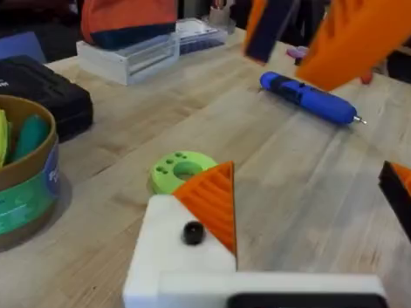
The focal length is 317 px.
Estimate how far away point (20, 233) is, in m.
0.300
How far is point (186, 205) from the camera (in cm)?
16.3
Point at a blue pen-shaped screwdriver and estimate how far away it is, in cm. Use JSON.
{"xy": [311, 98], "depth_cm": 60.1}
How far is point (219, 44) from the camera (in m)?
0.848
